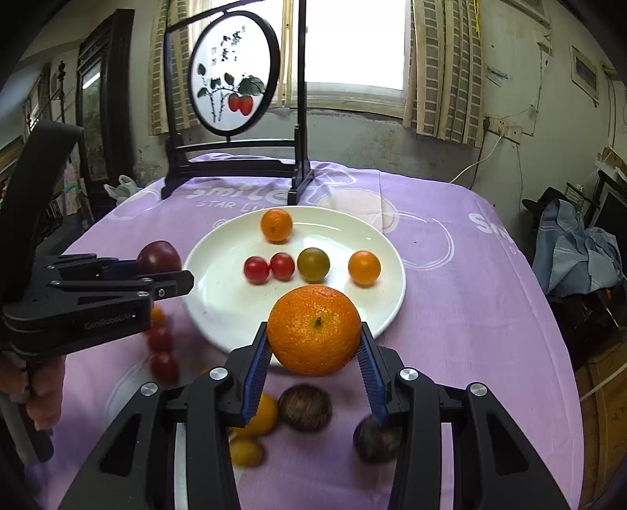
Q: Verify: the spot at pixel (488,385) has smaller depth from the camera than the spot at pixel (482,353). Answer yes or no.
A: Yes
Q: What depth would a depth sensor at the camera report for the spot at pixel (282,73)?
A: 821 millimeters
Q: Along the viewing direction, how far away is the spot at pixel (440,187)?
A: 499 millimeters
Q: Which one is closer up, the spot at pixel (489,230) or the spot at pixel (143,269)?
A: The spot at pixel (143,269)
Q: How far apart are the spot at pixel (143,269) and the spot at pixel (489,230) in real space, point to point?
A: 518 millimeters
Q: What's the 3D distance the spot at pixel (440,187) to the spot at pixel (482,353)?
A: 430 millimeters
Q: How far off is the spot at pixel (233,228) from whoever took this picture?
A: 331 millimeters
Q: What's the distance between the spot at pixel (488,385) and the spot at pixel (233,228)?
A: 371 millimeters
